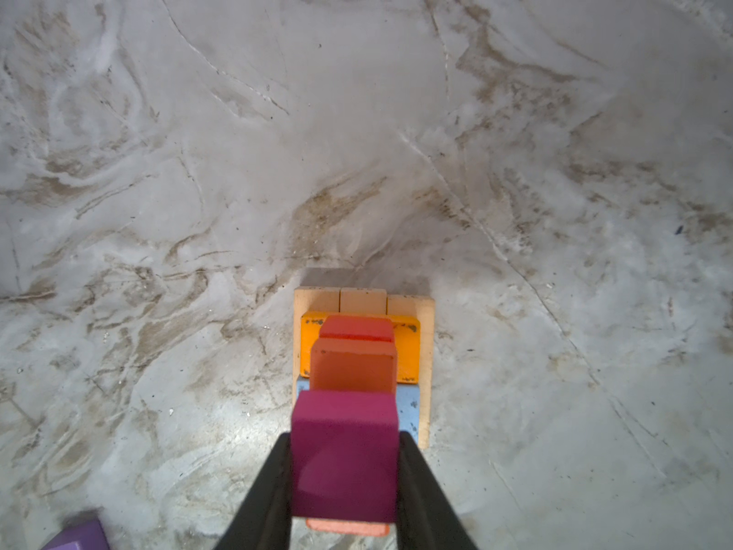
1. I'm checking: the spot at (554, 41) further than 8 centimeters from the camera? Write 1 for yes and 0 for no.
1
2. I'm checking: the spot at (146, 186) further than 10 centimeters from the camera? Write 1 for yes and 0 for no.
1
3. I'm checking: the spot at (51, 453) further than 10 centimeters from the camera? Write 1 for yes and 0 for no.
1
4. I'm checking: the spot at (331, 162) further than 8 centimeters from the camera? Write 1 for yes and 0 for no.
1
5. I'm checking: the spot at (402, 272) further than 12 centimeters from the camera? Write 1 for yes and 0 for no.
1
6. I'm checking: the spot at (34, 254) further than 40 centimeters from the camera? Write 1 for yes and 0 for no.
0
